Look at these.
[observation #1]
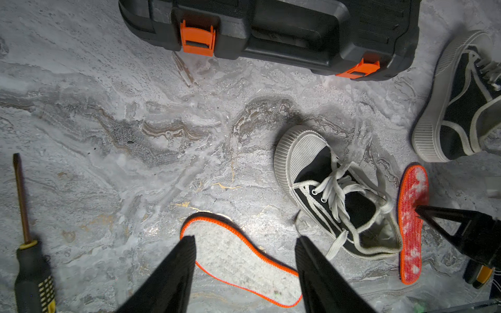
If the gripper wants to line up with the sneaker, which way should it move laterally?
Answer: Right.
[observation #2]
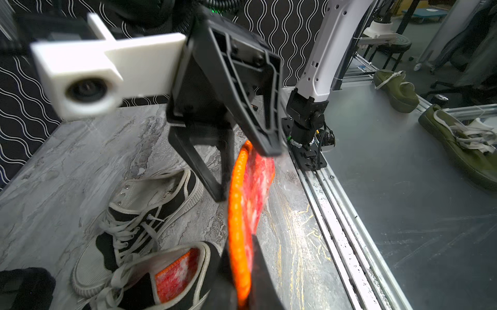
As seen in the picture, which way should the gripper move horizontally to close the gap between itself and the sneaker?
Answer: Left.
